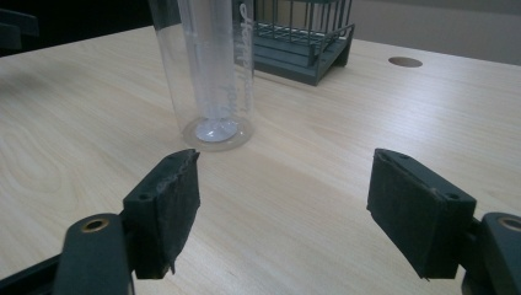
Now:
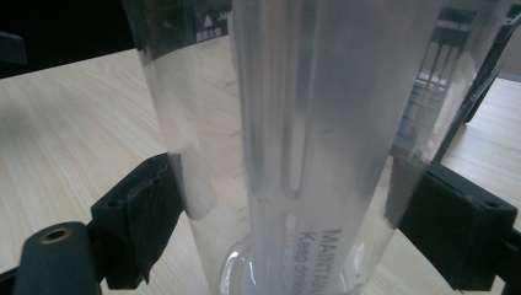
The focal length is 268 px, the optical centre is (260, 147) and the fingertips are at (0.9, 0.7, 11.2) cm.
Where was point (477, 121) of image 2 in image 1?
[350, 64]
